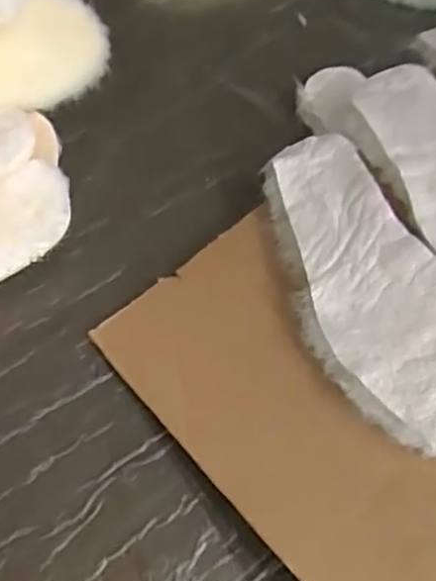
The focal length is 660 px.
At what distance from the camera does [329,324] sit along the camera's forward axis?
1.376ft

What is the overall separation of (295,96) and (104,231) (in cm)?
21.3

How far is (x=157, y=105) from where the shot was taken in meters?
0.595

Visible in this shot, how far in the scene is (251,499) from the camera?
38.8 centimetres

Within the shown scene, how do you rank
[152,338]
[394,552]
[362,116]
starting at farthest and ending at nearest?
[362,116] > [152,338] > [394,552]

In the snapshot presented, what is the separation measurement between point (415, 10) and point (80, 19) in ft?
1.151

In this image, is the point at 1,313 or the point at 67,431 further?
the point at 1,313

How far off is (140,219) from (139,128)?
10.5 cm

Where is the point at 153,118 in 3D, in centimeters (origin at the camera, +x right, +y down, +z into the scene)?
(-5.8, -15.3, 58.7)

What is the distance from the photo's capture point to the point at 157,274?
49.1 centimetres

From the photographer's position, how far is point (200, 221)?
1.702 ft

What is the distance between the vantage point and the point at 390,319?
0.414 m

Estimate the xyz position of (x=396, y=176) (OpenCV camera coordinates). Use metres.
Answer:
(0.128, -0.082, 0.486)

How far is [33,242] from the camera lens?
0.459m

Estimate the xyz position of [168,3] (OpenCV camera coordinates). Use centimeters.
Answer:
(-5.1, -29.2, 67.5)

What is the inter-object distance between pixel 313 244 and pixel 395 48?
293 millimetres

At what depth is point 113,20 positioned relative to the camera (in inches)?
25.67

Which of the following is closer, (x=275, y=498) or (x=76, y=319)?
(x=275, y=498)

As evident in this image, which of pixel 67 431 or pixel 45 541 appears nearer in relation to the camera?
pixel 45 541

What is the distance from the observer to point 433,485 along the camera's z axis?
0.369 m

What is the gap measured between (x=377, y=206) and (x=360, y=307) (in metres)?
0.080

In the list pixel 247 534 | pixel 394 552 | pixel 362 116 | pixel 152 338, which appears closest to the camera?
pixel 394 552

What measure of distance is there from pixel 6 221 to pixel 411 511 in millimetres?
318
